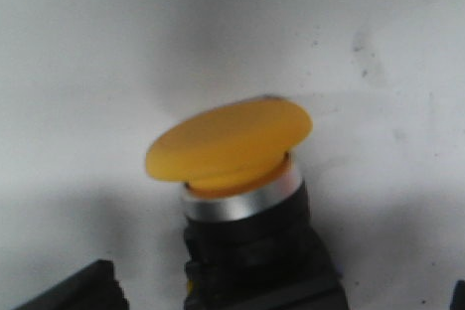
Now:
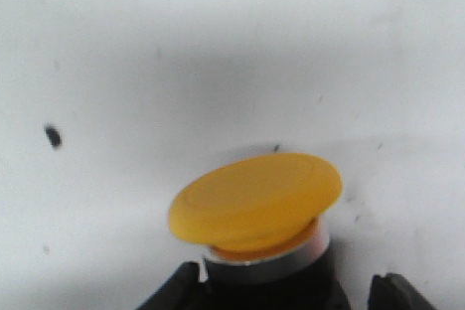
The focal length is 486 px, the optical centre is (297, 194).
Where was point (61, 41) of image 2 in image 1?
out of view
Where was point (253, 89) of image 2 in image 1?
out of view
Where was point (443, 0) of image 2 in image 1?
out of view
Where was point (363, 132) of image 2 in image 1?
out of view
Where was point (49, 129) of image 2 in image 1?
out of view
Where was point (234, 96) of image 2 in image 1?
out of view
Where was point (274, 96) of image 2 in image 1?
out of view
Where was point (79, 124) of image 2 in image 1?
out of view
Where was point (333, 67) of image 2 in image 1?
out of view
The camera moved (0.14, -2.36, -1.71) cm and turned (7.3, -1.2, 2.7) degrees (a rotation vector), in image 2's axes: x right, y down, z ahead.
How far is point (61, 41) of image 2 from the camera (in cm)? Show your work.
Same point in image 1: out of view, so can't triangulate
Depth ≈ 12.7 cm
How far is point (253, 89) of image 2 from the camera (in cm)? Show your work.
Same point in image 1: out of view, so can't triangulate
Depth ≈ 13.8 cm
